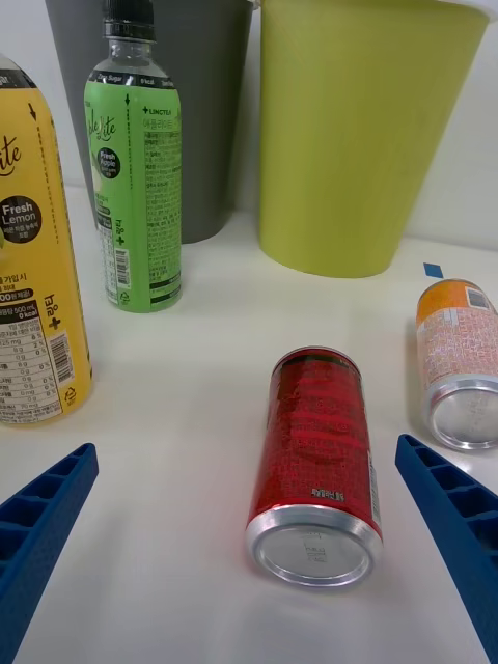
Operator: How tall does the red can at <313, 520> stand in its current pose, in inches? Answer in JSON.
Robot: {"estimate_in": 2.1}
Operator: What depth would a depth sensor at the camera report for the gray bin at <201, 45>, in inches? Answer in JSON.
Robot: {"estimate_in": 13.8}
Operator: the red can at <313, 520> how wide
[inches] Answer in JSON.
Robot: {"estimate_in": 1.8}
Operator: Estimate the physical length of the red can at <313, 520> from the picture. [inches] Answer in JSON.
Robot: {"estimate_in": 4.3}
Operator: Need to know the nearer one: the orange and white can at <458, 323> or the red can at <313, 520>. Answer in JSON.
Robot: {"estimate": "red can"}
